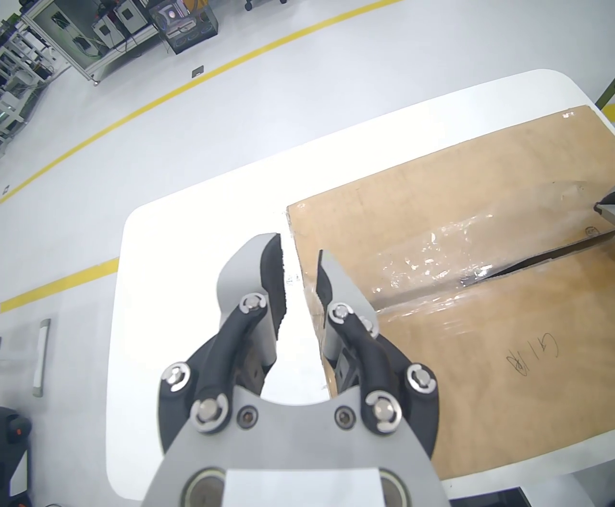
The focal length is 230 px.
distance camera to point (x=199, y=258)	45.6 cm
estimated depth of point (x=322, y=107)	133.0 cm
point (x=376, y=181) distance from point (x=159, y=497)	23.7 cm
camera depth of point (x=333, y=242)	21.2 cm
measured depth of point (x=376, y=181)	21.9 cm
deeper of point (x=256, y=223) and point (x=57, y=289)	Point (x=57, y=289)
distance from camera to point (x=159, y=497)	4.5 cm
